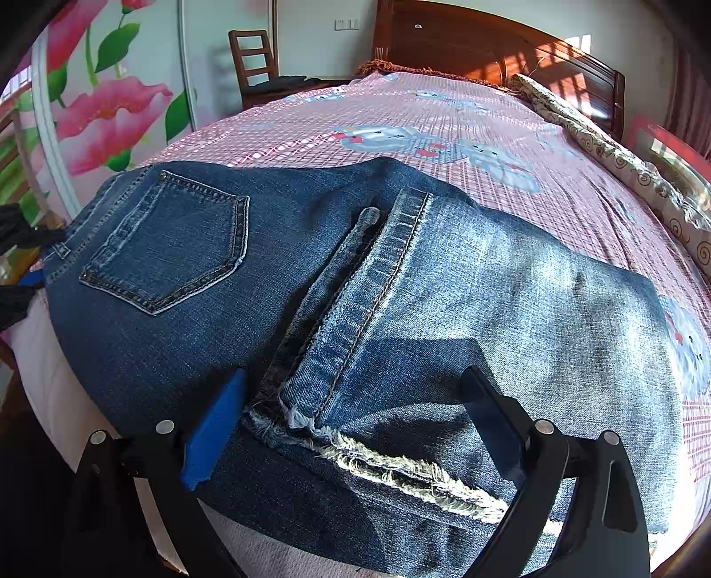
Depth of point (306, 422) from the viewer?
85 millimeters

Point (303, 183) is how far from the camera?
187 millimeters

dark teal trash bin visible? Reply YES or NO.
NO

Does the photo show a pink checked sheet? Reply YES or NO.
YES

